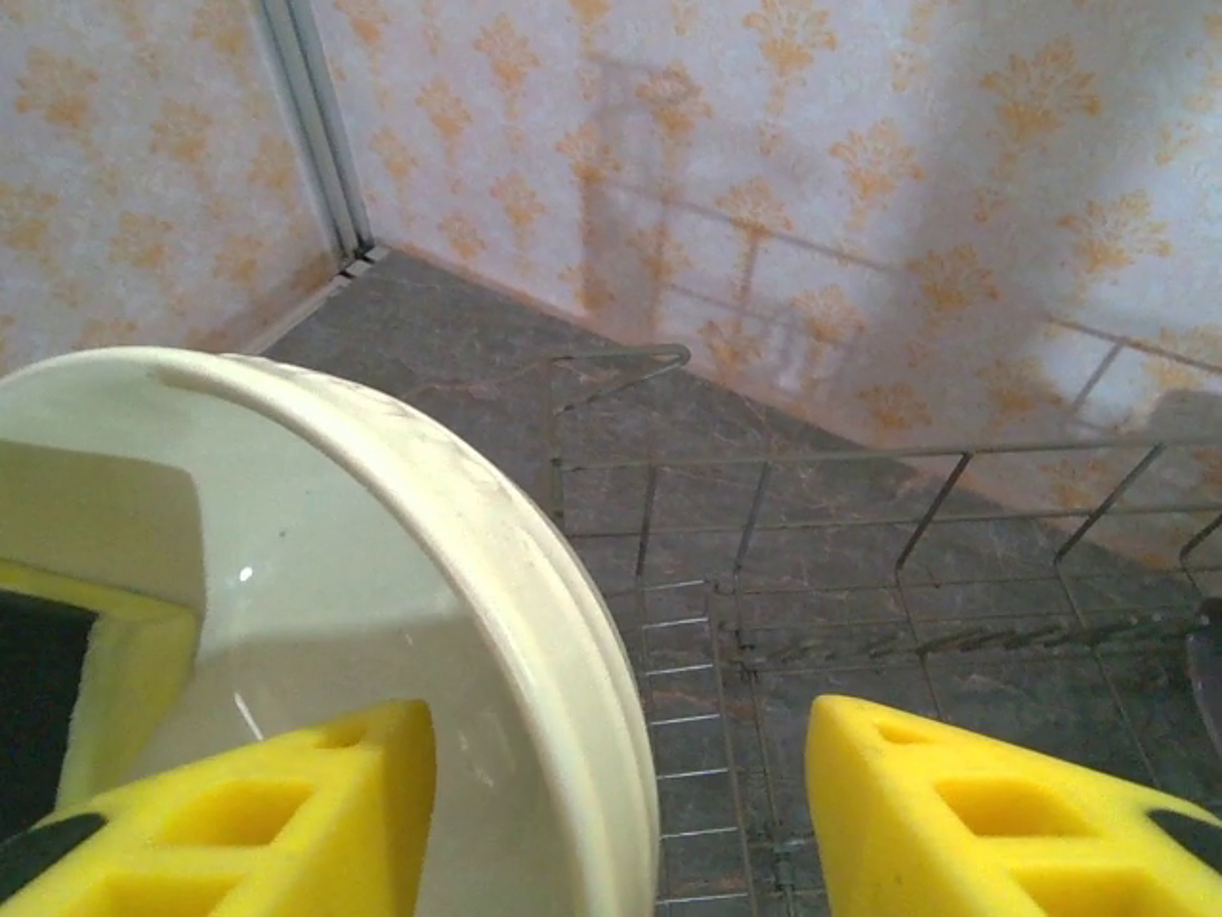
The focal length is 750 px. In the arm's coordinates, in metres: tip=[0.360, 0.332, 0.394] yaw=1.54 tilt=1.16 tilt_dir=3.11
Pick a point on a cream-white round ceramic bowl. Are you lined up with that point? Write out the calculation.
Cream-white round ceramic bowl: at (363, 564)
Where the gripper would land if lowered vertically: (621, 733)
Offset right in the picture ~ -0.044 m
Offset up in the picture ~ 0.035 m
Picture right, in the arm's axes = (cos(yaw), sin(yaw)) = (cos(1.54), sin(1.54)) = (0.031, 1.000)
Picture up, in the arm's axes = (-sin(yaw), cos(yaw)) = (-1.000, 0.031)
Move = offset right * picture right + offset up * picture up = -0.044 * (0.031, 1.000) + 0.035 * (-1.000, 0.031) = (-0.036, -0.043) m
Goal = tip + move = (0.360, 0.332) + (-0.036, -0.043) = (0.324, 0.289) m
Length of the move = sqrt((-0.036)**2 + (-0.043)**2) = 0.056 m
Lined up (within 0.02 m)? 0.056 >= 0.02, so no
